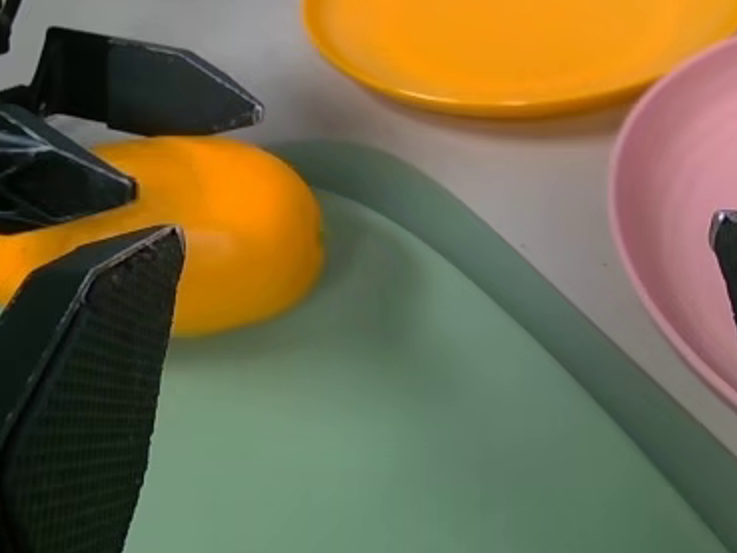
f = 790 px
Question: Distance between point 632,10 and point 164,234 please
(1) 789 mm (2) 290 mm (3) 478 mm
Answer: 2

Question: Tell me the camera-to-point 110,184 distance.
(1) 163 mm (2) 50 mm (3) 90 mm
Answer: 1

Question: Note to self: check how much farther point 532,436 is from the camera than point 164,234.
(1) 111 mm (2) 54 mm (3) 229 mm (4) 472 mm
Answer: 1

